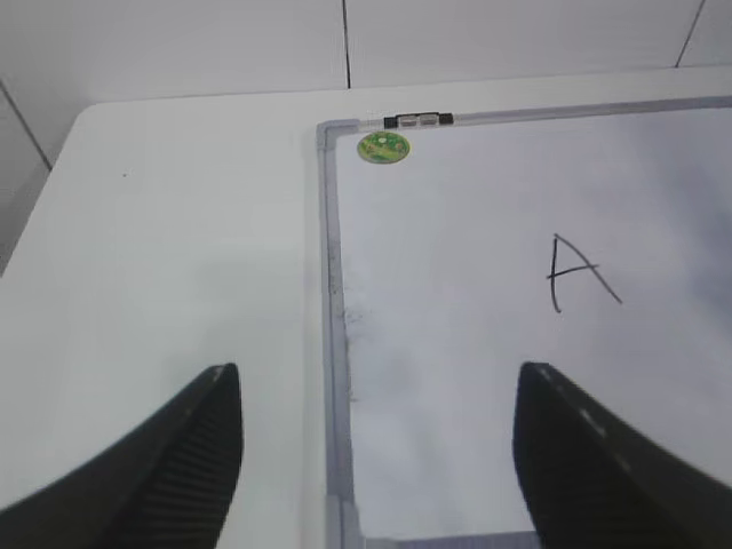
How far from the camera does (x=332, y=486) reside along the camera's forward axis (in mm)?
357

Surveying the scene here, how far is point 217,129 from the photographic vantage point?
62.1 centimetres

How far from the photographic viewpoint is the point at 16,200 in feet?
2.399

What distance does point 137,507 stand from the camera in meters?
0.073

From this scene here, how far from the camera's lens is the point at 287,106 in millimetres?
647

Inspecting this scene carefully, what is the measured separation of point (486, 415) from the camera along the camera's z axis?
0.385 m

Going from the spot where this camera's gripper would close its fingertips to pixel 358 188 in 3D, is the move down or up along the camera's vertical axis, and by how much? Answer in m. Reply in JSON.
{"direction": "up", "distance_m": 0.097}

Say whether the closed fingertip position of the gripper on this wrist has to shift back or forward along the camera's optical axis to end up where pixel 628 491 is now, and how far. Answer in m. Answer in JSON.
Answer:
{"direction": "back", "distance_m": 0.048}

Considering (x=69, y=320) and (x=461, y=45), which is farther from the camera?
(x=461, y=45)

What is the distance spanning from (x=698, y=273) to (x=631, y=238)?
0.057 metres

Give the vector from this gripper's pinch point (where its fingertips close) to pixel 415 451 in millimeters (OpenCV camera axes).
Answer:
(30, 96, 250)

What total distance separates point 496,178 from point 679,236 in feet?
0.538

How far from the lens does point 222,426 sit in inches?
4.19

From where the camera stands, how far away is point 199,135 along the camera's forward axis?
0.614 meters

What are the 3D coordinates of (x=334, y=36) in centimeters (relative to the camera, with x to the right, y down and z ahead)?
(-3.5, -24.6, 63.2)

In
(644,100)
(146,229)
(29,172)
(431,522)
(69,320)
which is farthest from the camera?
(29,172)

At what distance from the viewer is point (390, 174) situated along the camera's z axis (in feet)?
1.813

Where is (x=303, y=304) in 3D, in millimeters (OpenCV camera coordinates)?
(-51, 40, 456)

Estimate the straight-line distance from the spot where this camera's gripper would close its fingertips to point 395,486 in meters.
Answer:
0.262

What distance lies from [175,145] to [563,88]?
439 millimetres

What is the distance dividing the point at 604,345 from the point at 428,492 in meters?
0.172

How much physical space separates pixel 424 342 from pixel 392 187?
17.7 centimetres

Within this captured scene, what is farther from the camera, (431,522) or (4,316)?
(4,316)

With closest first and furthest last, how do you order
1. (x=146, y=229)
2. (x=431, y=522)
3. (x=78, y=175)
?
(x=431, y=522)
(x=146, y=229)
(x=78, y=175)

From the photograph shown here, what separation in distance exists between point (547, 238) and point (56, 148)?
609 millimetres

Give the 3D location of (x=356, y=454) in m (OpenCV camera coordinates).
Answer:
(-0.007, 0.130, 0.370)

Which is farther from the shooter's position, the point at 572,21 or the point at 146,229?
the point at 572,21
